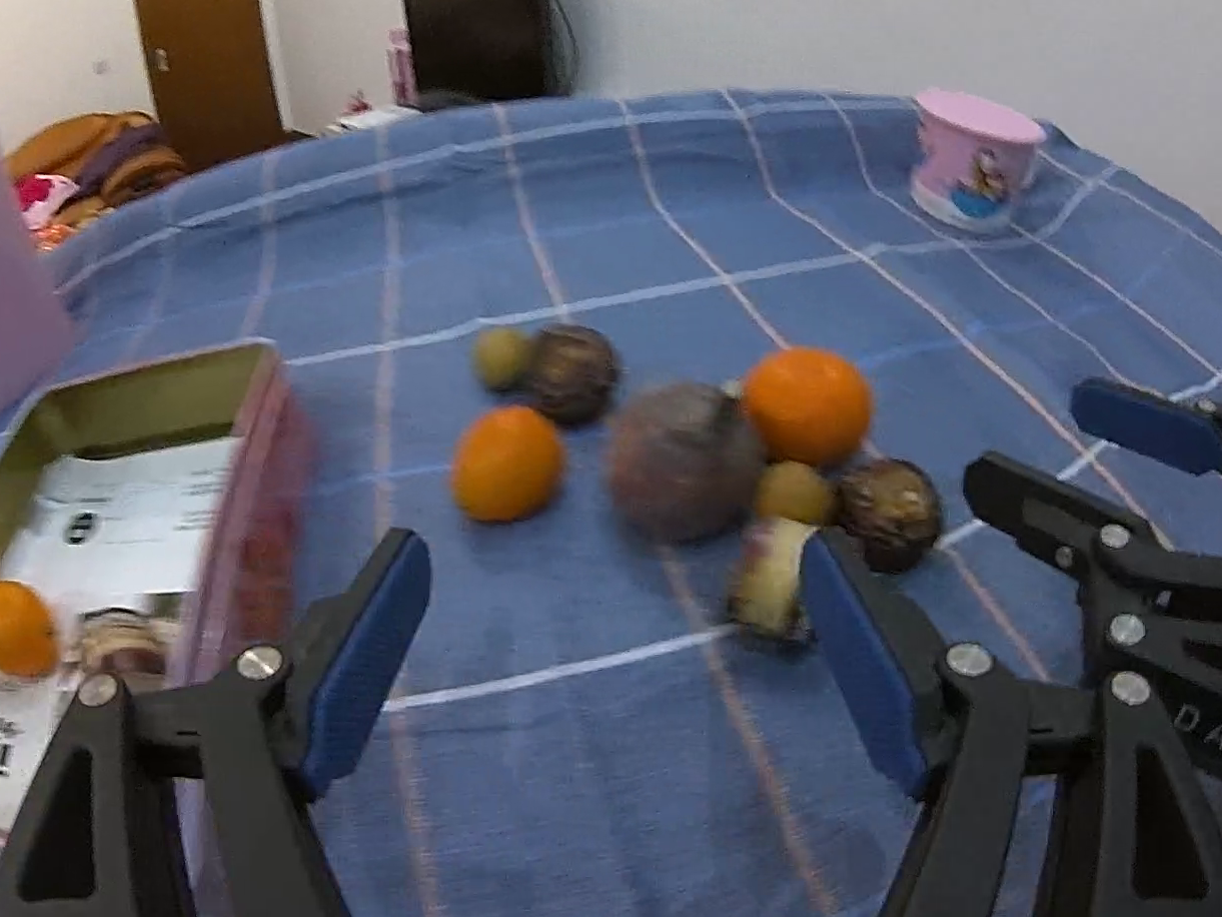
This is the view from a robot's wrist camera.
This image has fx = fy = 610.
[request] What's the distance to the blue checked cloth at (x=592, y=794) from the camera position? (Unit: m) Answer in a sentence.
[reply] The depth of the blue checked cloth at (x=592, y=794) is 0.124 m.
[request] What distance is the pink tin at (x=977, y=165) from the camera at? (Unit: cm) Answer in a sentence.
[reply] The pink tin at (x=977, y=165) has a depth from the camera of 34.8 cm.
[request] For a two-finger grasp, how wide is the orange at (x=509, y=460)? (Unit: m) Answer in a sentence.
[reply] The physical width of the orange at (x=509, y=460) comes out to 0.036 m.
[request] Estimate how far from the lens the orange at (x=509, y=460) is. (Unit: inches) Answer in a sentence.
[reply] In this image, the depth of the orange at (x=509, y=460) is roughly 7.4 in.
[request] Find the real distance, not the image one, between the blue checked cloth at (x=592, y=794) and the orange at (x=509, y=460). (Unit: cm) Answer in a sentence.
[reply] Between the blue checked cloth at (x=592, y=794) and the orange at (x=509, y=460), the distance is 10.3 cm.
